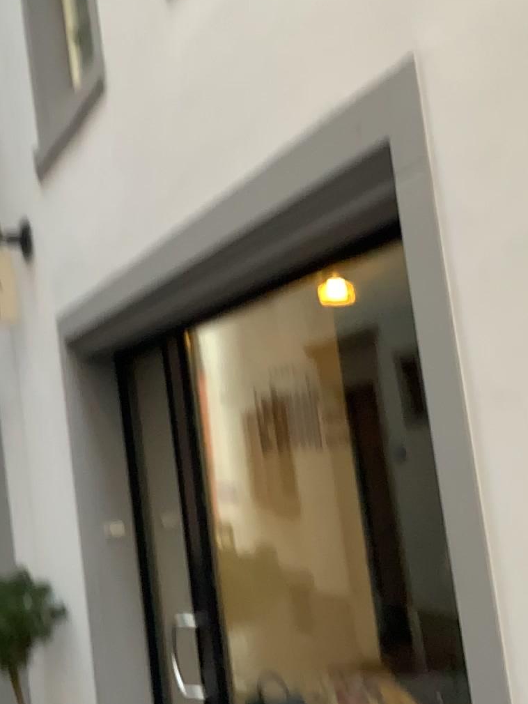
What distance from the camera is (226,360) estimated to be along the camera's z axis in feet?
15.8

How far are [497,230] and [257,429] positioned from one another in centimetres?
282

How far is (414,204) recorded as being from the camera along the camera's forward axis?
237cm

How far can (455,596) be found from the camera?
2349mm

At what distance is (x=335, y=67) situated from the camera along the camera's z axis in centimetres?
263

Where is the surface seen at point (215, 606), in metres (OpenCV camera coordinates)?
(-0.20, 1.06, 4.72)

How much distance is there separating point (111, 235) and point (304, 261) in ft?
4.89

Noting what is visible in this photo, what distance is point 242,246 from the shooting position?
133 inches

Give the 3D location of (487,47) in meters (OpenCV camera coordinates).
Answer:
(0.41, -0.56, 2.06)

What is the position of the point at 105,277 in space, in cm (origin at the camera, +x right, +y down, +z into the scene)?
(-64, -30, 454)

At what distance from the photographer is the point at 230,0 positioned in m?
3.23

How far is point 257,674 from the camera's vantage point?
4714 mm

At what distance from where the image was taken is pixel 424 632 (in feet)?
16.4

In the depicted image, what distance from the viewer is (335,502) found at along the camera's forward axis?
4.90m
